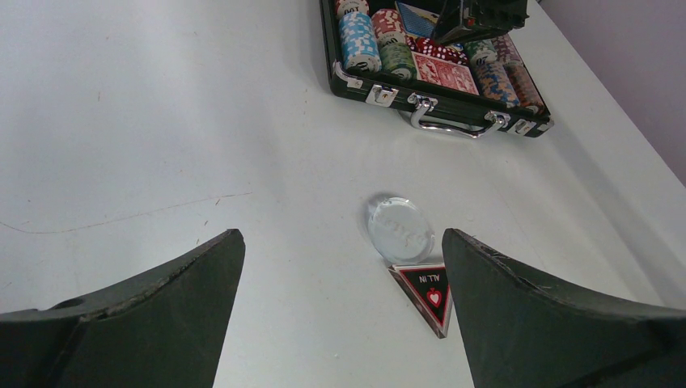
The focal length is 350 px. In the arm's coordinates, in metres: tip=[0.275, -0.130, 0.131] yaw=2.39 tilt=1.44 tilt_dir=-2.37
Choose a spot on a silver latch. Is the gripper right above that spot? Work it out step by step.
Silver latch: at (382, 94)
Where the gripper would land: (280, 304)
Error right in the image ≈ 0.077 m
Error up in the image ≈ 0.206 m
Image right, in the arm's axes = (cos(yaw), sin(yaw)) = (cos(2.39), sin(2.39)) = (-0.731, 0.683)
Image up, in the arm's axes = (-sin(yaw), cos(yaw)) = (-0.683, -0.731)
Move = error right × image right + error up × image up = 0.077 × (-0.731, 0.683) + 0.206 × (-0.683, -0.731) = (-0.197, -0.098) m
Goal = tip + move = (0.275, -0.130) + (-0.197, -0.098) = (0.078, -0.228) m
Distance to move = √((-0.197)² + (-0.098)²) = 0.220 m
Lined up (within 0.02 m)? 0.220 ≥ 0.02, so no
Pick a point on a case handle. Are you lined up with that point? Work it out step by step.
Case handle: at (425, 103)
Where the gripper would land: (280, 304)
Error right in the image ≈ 0.125 m
Error up in the image ≈ 0.209 m
Image right, in the arm's axes = (cos(yaw), sin(yaw)) = (cos(2.39), sin(2.39)) = (-0.731, 0.683)
Image up, in the arm's axes = (-sin(yaw), cos(yaw)) = (-0.683, -0.731)
Move = error right × image right + error up × image up = 0.125 × (-0.731, 0.683) + 0.209 × (-0.683, -0.731) = (-0.234, -0.067) m
Goal = tip + move = (0.275, -0.130) + (-0.234, -0.067) = (0.041, -0.197) m
Distance to move = √((-0.234)² + (-0.067)²) = 0.243 m
Lined up (within 0.02 m)? 0.243 ≥ 0.02, so no
